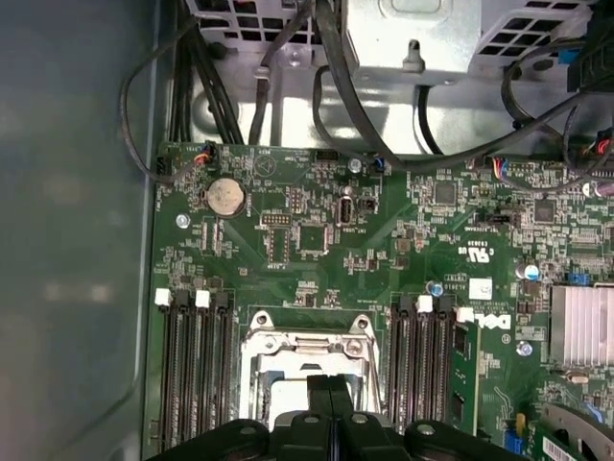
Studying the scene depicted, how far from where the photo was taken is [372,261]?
213 mm

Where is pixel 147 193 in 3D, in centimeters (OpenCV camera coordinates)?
(-8.5, -2.2, 20.5)

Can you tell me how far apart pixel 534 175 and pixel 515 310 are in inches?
3.08

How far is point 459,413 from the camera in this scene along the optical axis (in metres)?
0.193

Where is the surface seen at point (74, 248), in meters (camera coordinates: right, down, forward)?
(-0.087, 0.005, 0.143)

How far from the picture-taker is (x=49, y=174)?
12.7 cm

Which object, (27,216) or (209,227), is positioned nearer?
(27,216)

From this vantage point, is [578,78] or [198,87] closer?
[578,78]

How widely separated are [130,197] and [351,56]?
124mm

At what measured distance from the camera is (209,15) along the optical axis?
7.73 inches

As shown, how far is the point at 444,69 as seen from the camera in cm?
13.4

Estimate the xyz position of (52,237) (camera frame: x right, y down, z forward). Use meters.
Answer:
(-0.087, 0.001, 0.130)

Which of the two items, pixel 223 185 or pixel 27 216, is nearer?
pixel 27 216

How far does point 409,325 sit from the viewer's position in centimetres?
20.8

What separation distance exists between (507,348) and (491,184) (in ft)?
0.305

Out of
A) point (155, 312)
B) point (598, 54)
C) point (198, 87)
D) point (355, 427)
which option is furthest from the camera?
point (198, 87)

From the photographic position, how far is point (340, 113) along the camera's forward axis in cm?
22.9

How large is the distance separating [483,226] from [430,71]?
111 millimetres

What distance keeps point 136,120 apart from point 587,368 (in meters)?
0.280

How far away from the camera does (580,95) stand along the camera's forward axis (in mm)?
196

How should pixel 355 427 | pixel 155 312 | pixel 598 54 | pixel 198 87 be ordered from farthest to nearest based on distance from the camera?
pixel 198 87 → pixel 155 312 → pixel 598 54 → pixel 355 427

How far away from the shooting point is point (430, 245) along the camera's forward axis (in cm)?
21.4

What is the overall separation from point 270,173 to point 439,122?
108mm
